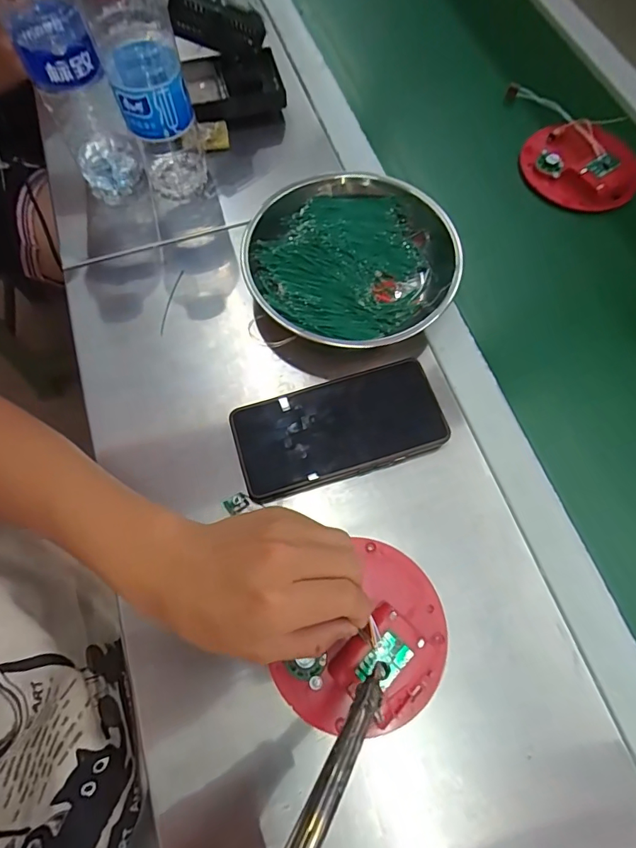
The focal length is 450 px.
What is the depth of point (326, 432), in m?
0.355
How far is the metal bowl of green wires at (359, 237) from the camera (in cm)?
40.7
